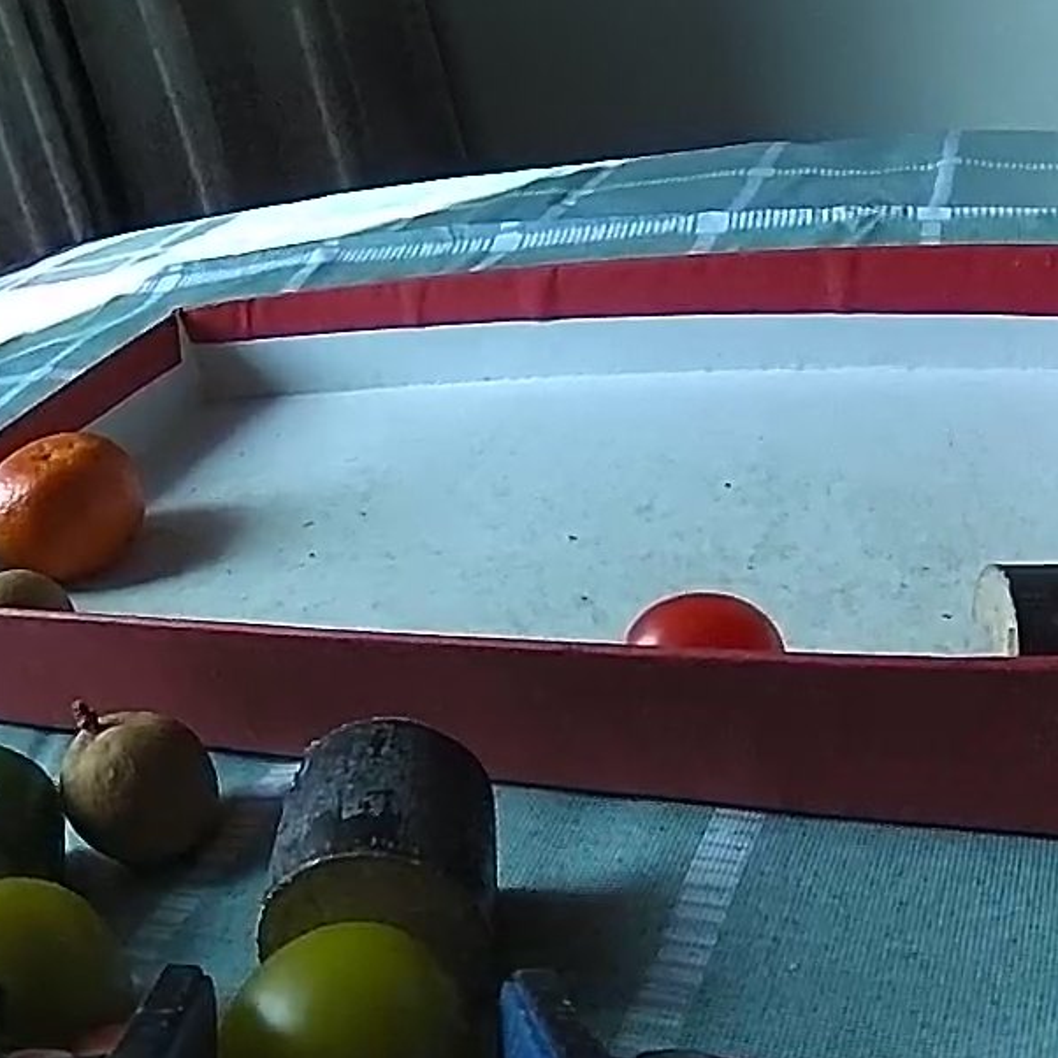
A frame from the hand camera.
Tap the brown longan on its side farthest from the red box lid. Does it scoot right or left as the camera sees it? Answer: right
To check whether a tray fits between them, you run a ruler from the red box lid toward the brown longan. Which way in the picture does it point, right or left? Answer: left
